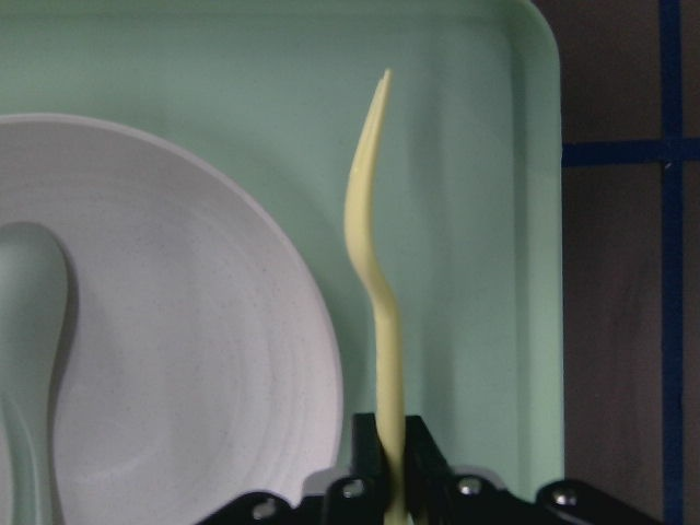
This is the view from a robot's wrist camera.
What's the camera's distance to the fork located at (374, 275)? Around 156 mm.
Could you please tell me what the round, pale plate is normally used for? Serving food
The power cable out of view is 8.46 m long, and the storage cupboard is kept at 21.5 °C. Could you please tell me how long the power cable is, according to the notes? 8.46 m
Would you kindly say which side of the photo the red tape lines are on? The tape is blue, on the right
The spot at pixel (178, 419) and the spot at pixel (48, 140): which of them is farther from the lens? The spot at pixel (178, 419) lies farther out.
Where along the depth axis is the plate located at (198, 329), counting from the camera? Close to 194 mm.
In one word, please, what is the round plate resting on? Tray
